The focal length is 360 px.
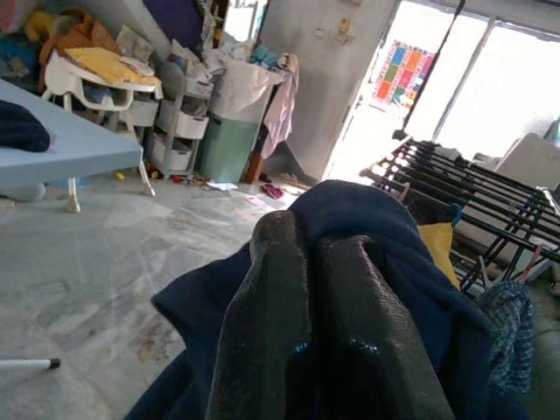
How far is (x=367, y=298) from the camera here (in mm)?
62

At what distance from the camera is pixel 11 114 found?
0.641 meters

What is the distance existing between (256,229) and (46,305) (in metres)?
1.379

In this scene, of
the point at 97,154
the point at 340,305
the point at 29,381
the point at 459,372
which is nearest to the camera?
the point at 340,305

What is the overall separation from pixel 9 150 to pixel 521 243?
1.036m

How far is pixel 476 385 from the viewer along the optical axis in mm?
86

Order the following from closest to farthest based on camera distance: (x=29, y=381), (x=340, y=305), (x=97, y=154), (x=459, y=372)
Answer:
(x=340, y=305) → (x=459, y=372) → (x=97, y=154) → (x=29, y=381)

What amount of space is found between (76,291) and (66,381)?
0.378m

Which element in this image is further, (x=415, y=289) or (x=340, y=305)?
(x=415, y=289)

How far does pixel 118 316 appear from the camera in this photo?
1.254 metres

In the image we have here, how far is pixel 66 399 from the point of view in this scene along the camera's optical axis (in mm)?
948

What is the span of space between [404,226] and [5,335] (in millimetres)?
1326

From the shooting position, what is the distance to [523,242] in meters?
0.799

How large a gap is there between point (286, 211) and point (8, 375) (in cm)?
120.8

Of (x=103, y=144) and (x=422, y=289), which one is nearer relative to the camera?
(x=422, y=289)

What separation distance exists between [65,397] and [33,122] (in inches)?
29.19

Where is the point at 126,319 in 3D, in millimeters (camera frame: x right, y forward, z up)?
(-557, 1251, -393)

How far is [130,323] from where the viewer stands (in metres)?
1.246

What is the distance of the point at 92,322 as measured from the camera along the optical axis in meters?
1.189

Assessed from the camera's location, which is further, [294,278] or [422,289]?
[422,289]

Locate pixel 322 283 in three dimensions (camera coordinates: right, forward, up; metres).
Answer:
(0.008, 0.072, -0.015)

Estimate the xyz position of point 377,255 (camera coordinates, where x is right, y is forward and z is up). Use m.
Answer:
(0.023, 0.088, -0.011)

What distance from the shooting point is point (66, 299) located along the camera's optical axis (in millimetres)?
1235
